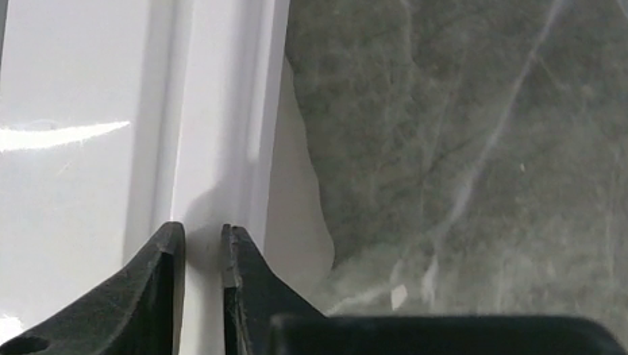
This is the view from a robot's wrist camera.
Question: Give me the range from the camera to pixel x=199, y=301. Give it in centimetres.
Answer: Somewhere near 15.1 cm.

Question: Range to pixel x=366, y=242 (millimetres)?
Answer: Roughly 294 mm.

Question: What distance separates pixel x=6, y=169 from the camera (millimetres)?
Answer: Close to 178 mm.

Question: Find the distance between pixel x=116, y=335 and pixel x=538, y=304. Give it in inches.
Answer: Estimated: 8.9 in.

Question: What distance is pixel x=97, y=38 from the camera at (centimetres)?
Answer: Around 16.7 cm.

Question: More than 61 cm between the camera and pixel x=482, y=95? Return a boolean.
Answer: False

